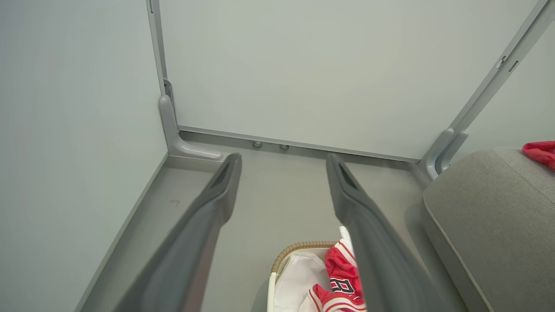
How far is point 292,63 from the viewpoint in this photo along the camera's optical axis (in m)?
0.596

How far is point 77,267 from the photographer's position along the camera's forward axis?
307 mm

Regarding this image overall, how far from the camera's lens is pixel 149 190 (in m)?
0.601

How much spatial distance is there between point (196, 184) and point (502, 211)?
75.3cm

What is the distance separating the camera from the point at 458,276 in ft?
1.593

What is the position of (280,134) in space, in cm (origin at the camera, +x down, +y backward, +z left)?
(-4.7, -75.4, -0.7)

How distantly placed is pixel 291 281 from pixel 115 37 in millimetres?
523

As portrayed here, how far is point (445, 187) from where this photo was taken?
1.792 feet

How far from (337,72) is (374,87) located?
0.131m

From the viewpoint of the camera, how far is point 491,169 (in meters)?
0.459

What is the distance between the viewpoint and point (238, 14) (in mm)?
518

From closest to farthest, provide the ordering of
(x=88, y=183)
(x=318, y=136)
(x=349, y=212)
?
(x=349, y=212), (x=88, y=183), (x=318, y=136)

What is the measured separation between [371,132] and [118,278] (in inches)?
32.29

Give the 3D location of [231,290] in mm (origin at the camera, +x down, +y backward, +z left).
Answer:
(311, -449, 102)

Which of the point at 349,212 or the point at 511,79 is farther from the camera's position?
the point at 511,79

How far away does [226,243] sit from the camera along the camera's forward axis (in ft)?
1.724

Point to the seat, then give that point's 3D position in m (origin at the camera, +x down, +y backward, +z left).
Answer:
[489,217], at (0.149, -0.429, -0.450)
